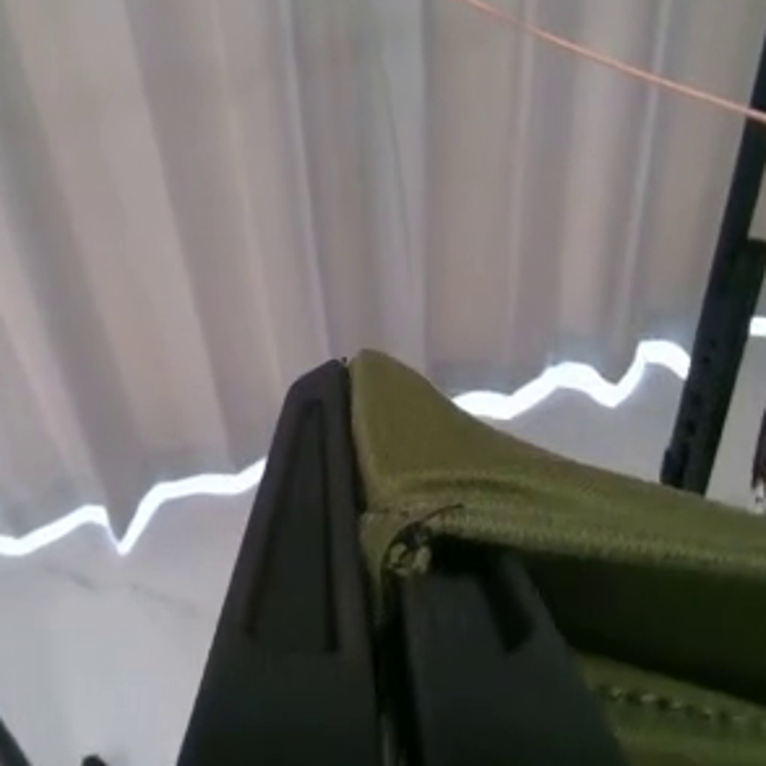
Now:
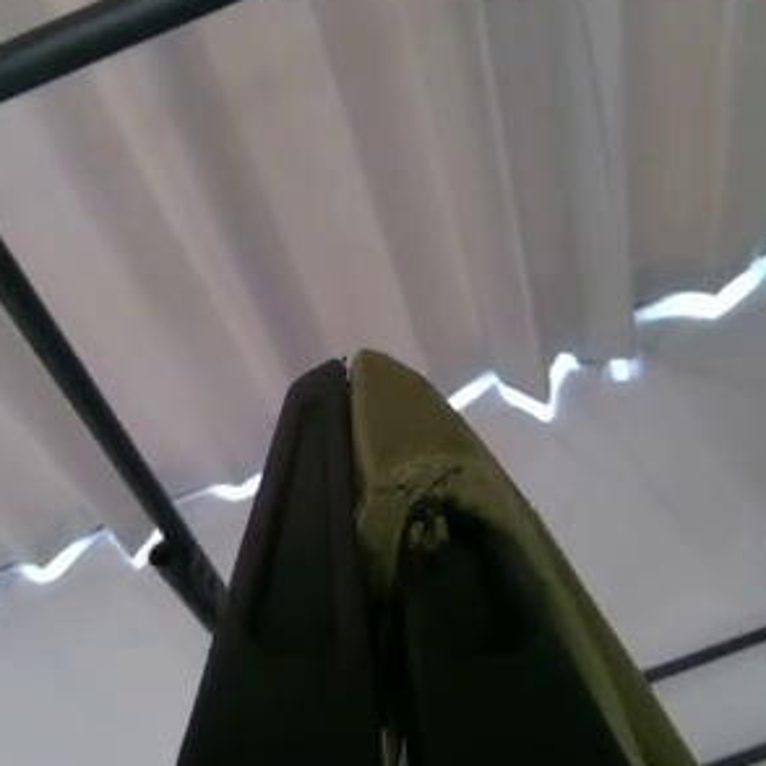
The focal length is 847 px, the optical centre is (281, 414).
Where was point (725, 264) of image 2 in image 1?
[519, 365]
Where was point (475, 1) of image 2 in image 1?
[290, 62]
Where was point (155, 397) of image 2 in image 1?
out of view
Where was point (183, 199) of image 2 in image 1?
out of view
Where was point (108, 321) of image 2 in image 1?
out of view
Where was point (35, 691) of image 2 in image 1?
out of view
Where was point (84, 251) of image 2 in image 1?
out of view
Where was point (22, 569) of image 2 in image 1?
out of view
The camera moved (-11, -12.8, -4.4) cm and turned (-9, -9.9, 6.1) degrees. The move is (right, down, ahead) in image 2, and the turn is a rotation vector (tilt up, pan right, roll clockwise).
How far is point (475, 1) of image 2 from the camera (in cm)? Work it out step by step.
In image 1: (290, 62)
Lens distortion: small
With the camera's turn undone = (290, 62) rotated by (9, 9.9, -6.1) degrees = (396, -120)
Parallax in y = -120 − 1 = -121 px
Pixels from centre = -120 − 414 = -534 px
Depth = (focal length × move down − pixels from centre × move ahead) / parallax = (847 × (-12.8) − (-534) × (-4.4)) / (-121) = (-10841.6 − 2349.6) / (-121) = -13191.2 / (-121) = 109.0 cm
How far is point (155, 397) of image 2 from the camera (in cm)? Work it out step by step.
In image 1: out of view, so can't triangulate
Depth by eye ≈ 149.2 cm
